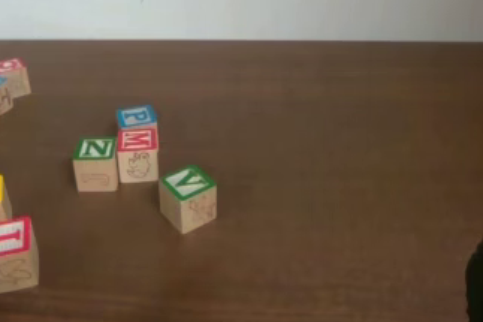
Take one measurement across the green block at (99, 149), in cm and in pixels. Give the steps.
Physical size: about 3.0 cm
Edge pixels: (77, 149), (115, 149)
Size in the image = 115 - 77 = 38 px
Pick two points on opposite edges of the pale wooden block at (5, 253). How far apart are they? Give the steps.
Physical size: about 3.9 cm
Edge pixels: (0, 224), (13, 289)
Size in the image = sqrt((13 - 0)^2 + (289 - 224)^2) = 66 px
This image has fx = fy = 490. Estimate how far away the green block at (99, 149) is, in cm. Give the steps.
Distance = focal length * physical size / size in the image = 490 * 3.0 / 38 = 38.7 cm
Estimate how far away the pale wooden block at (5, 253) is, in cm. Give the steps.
Distance = focal length * physical size / size in the image = 490 * 3.9 / 66 = 29.0 cm
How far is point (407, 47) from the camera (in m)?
0.619
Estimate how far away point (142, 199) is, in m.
0.368
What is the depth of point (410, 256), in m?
0.317
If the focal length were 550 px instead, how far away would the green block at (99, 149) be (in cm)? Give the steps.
Distance = focal length * physical size / size in the image = 550 * 3.0 / 38 = 43.4 cm
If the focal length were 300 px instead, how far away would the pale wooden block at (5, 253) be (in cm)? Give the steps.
Distance = focal length * physical size / size in the image = 300 * 3.9 / 66 = 17.7 cm
